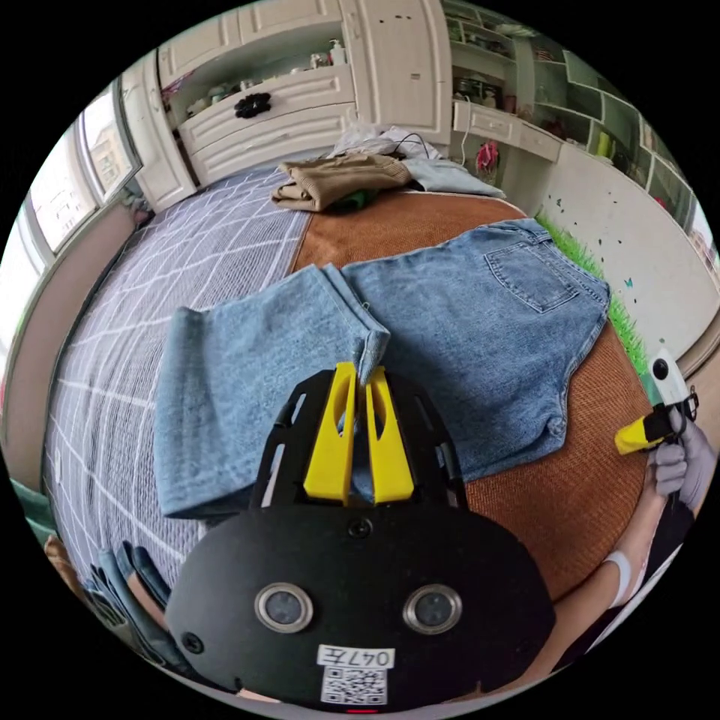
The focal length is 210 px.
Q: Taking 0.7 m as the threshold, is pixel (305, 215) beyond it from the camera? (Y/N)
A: Y
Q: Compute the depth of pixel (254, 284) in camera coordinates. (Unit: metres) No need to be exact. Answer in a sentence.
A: Pixel (254, 284) is at a depth of 0.72 m.
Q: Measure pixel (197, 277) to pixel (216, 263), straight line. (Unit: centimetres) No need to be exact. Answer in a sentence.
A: Pixel (197, 277) and pixel (216, 263) sit about 12 cm from each other.
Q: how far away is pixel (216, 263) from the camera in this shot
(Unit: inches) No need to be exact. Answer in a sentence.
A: Pixel (216, 263) has a depth from the camera of 34 in.
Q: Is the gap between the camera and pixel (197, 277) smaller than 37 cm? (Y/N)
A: N
